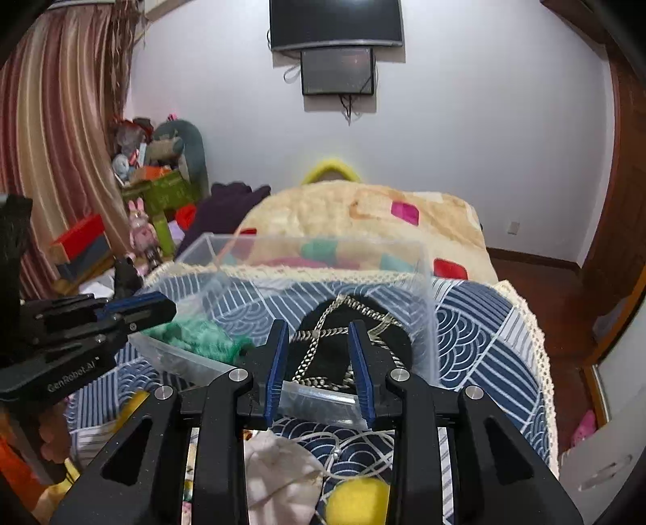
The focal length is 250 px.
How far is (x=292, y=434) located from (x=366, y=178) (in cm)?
146.9

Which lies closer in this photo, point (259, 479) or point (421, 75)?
point (259, 479)

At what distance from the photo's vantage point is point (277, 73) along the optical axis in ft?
3.723

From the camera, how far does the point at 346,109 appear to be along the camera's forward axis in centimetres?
120.1

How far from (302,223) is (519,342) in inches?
22.79

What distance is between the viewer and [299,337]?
0.208 meters

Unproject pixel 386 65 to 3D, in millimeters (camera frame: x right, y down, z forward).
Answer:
(383, -1107, 988)

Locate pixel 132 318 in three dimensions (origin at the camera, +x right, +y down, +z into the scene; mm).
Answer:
(-118, 32, 127)

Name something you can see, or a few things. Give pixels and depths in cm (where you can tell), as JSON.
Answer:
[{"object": "black pouch", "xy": [323, 351], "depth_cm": 18.1}, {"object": "box", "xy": [428, 323], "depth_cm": 15.2}, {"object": "yellow pompom", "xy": [357, 501]}]

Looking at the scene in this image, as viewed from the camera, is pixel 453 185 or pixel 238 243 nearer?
pixel 238 243

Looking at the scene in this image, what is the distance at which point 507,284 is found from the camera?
273mm

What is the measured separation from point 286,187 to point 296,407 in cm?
157.2

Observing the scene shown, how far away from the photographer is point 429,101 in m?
1.051

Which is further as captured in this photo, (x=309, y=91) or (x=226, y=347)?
(x=309, y=91)

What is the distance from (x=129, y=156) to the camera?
1.347 meters

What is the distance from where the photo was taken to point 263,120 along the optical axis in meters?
1.333

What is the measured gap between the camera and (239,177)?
1.602 m

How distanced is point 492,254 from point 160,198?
88.64 inches
